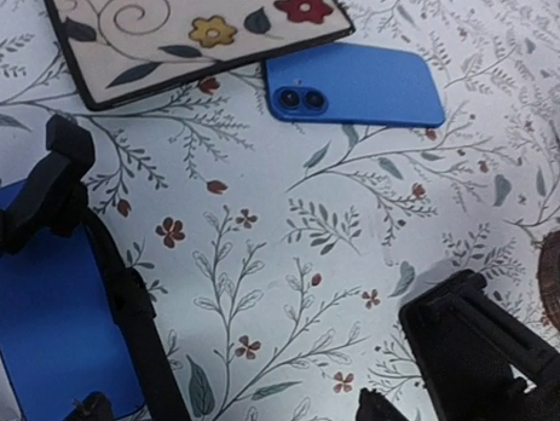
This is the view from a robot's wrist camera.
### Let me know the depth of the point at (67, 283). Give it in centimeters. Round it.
20 centimeters

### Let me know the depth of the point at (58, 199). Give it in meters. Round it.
0.17 meters

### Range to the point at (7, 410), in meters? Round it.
0.17 meters

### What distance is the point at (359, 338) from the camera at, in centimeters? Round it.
24 centimeters

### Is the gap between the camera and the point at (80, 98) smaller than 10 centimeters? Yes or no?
no

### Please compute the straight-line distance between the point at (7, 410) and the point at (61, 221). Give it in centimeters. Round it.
11 centimeters

